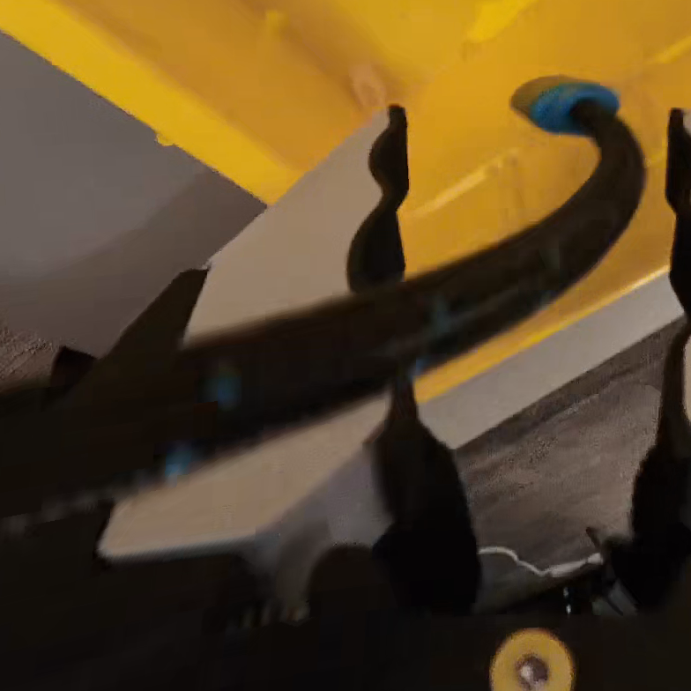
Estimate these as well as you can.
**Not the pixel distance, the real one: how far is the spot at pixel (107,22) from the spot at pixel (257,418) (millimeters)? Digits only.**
126

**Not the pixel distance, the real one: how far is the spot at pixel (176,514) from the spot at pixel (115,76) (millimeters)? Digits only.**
123

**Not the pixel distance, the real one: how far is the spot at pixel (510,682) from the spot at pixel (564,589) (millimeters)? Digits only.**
2830

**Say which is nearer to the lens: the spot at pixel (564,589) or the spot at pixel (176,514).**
spot at pixel (176,514)

